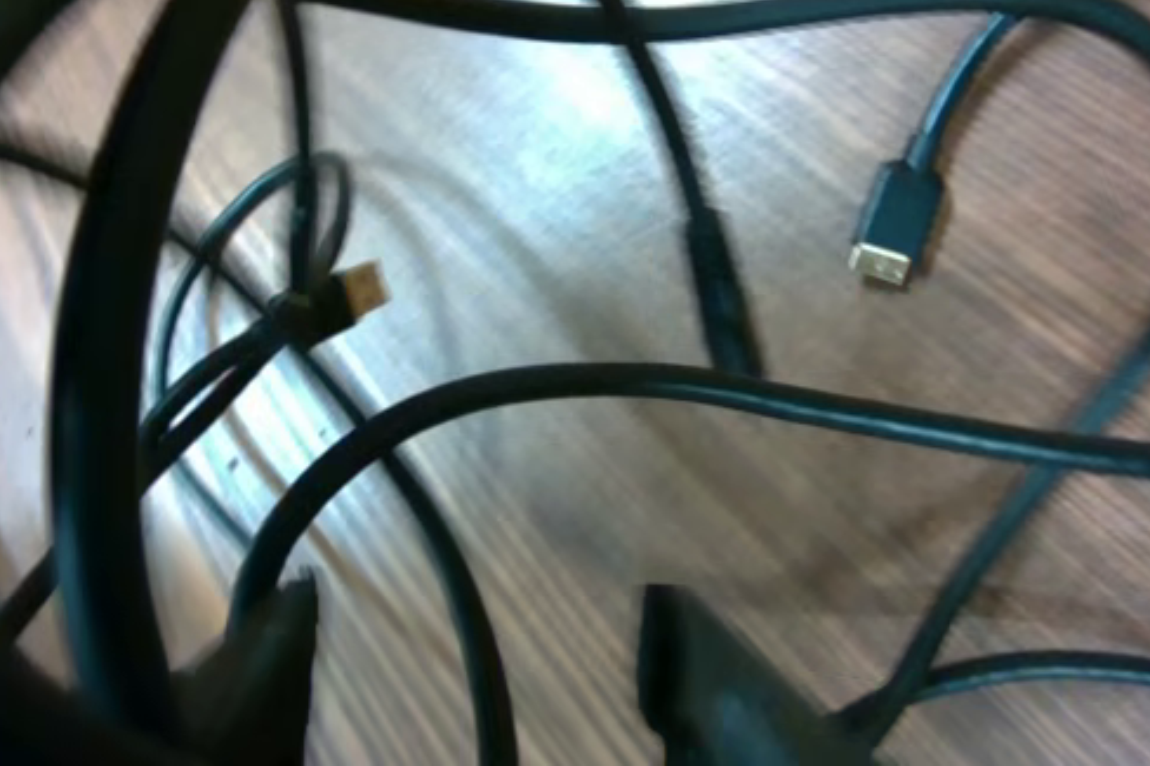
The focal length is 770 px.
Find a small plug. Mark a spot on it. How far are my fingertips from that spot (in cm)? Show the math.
Where the fingertips would meet: at (488, 620), depth ~ 9.5 cm
Small plug: at (903, 203), depth ~ 18.3 cm
Forward = object depth - fingertip depth = 18.3 - 9.5 = 8.8 cm
Right of the fingertips ~ 10.0 cm
Down from the fingertips ~ -6.8 cm
Straight-line distance = sqrt(forward**2 + right**2 + down**2) = sqrt(8.8**2 + 10.0**2 + (-6.8)**2) = 15.0 cm
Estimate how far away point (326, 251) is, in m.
0.270
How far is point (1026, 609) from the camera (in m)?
0.166
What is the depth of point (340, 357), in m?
0.262
